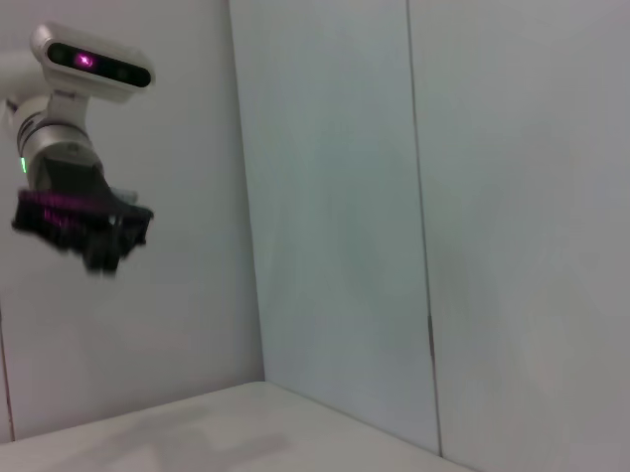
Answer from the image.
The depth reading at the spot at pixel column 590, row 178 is 454 mm.
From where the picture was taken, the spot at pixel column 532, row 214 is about 501 mm away.
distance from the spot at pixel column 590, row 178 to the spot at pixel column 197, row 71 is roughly 645 mm
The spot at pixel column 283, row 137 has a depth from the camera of 830 mm.
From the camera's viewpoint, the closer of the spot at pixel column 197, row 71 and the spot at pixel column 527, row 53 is the spot at pixel column 527, row 53.
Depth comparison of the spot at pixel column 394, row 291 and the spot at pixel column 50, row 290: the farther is the spot at pixel column 50, row 290.
